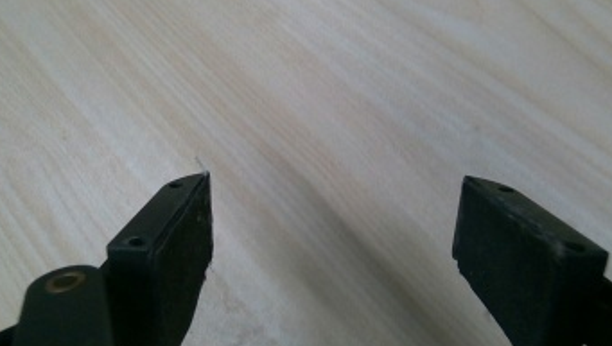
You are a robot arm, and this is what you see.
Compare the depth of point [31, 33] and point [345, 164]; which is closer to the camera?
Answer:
point [345, 164]
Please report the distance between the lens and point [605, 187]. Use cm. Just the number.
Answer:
12.9
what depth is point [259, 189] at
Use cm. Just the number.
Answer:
14.1
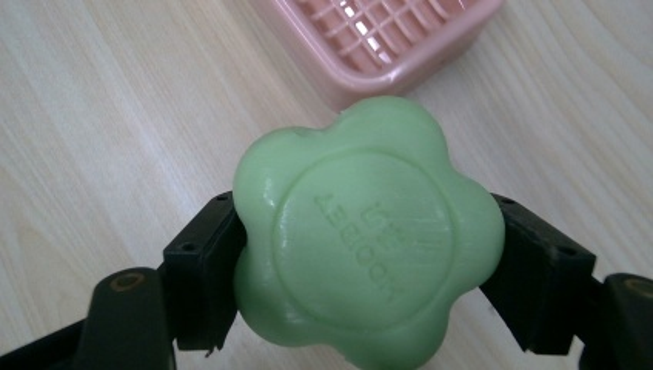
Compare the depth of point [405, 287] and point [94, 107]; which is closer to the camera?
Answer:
point [405, 287]
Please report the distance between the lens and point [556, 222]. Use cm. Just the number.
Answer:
15.5
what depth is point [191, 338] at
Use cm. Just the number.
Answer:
6.9
